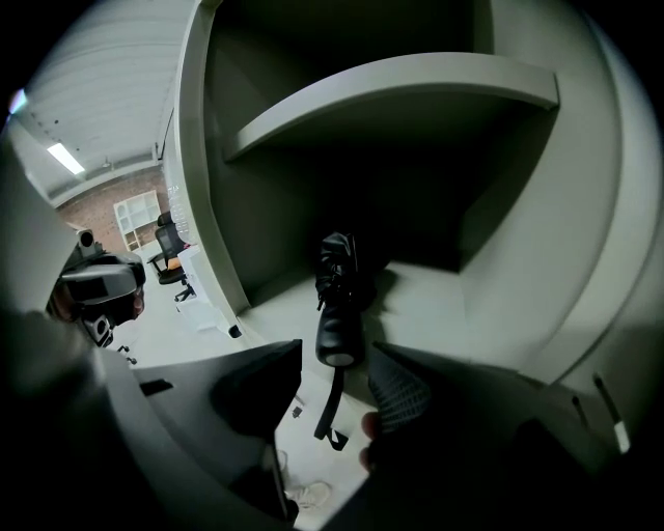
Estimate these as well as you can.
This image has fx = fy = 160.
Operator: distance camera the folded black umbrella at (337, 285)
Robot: 15.6 cm
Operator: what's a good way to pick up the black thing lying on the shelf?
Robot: close the jaws around the thick end nearest the gripper, and watch that the dangling strap doesn't snag.
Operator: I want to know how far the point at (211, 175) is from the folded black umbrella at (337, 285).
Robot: 19.8 cm
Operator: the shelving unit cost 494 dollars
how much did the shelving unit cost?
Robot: the shelving unit cost 494 dollars.
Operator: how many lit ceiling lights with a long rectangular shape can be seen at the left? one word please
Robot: one
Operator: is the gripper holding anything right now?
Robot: no, its jaws are open and it doesn't seem to be holding anything.
